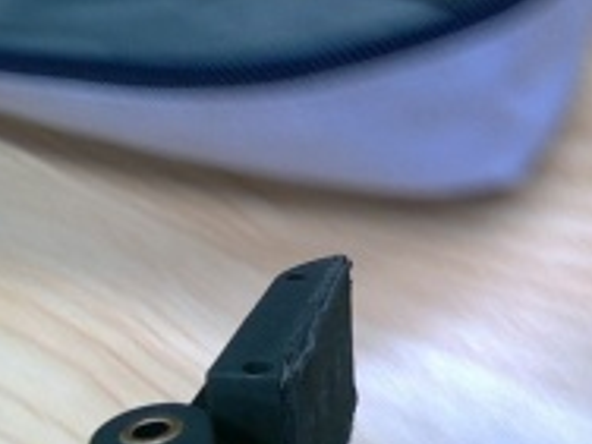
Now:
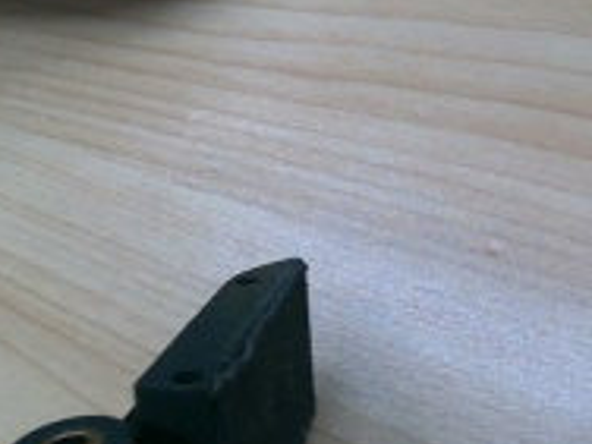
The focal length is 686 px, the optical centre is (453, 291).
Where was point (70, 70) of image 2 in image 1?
[410, 267]
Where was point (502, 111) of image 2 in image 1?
out of view
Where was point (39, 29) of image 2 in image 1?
[377, 225]
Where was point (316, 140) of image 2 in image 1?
out of view
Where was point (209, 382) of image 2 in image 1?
on the gripper
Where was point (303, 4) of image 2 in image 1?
out of view
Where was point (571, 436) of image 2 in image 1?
out of view
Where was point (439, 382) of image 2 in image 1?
out of view
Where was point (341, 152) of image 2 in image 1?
out of view
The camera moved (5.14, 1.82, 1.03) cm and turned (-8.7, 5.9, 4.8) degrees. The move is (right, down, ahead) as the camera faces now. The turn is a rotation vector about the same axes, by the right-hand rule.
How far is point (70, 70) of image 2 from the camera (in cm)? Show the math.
Match in image 1: (410, 267)
Lens distortion: small
Without the rotation = (410, 267) rotated by (8.7, -5.9, -4.8) degrees = (331, 167)
Parallax in x = 331 − 70 = 261 px
Pixels from centre = 331 − 453 = -122 px
Depth = (focal length × move right − pixels from centre × move ahead) / parallax = (686 × 5.14 − (-122) × 1.03) / 261 = (3526.04 − (-125.66)) / 261 = 3651.7 / 261 = 14.0 cm
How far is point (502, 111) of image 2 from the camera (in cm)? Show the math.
Match in image 1: out of view, so can't triangulate
Estimated depth ≈ 13.3 cm
